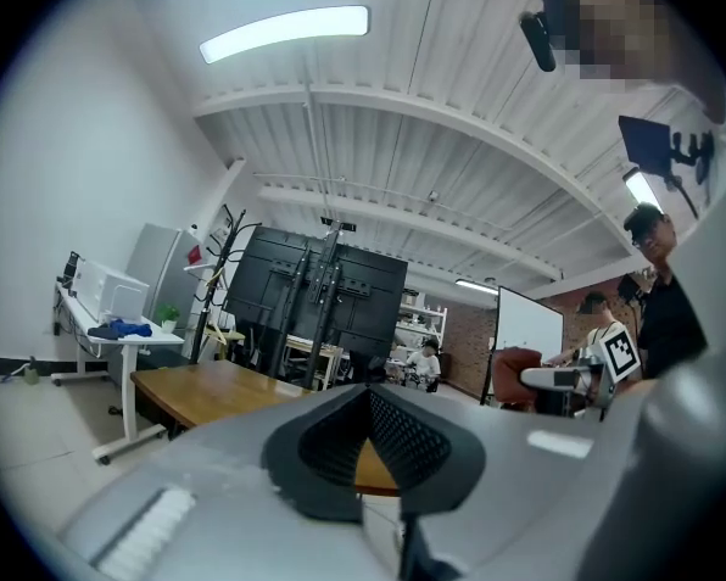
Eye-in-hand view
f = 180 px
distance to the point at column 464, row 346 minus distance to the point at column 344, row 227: 3.4 m
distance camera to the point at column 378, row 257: 1.3 m
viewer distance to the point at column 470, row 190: 1.8 m
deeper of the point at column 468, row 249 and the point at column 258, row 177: The point at column 468, row 249
